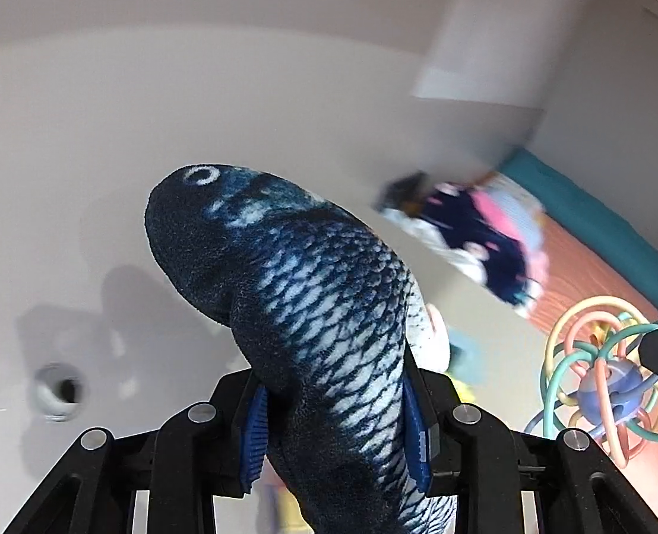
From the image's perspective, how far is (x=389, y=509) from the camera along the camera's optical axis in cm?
8.0

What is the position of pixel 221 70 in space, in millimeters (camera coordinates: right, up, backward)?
(-89, 161, -261)

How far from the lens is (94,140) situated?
0.208 meters

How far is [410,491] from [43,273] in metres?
0.290

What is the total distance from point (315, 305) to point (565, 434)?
0.218ft

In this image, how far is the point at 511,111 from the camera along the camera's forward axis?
1225mm

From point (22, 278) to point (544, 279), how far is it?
1502 mm

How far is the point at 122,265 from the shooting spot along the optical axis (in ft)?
0.964

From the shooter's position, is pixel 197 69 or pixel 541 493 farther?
pixel 197 69

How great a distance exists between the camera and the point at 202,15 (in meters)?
0.212

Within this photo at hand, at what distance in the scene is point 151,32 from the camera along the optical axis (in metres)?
0.192

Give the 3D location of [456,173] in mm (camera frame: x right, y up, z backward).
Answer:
(397, 292, -1071)

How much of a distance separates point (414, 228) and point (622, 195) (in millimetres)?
2380

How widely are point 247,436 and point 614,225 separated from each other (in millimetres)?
2357

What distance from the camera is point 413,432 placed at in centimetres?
7.6

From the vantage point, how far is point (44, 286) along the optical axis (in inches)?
9.12

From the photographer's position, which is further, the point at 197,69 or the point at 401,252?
the point at 401,252

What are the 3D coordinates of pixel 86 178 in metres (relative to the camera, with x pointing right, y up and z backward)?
(-0.178, 0.064, -0.220)

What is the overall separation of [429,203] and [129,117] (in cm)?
69.0

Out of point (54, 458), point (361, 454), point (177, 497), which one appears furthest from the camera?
point (54, 458)

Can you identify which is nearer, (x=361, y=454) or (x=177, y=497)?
(x=177, y=497)

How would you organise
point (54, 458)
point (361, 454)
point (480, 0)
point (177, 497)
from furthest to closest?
point (480, 0) → point (54, 458) → point (361, 454) → point (177, 497)

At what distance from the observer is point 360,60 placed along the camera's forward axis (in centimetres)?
39.3
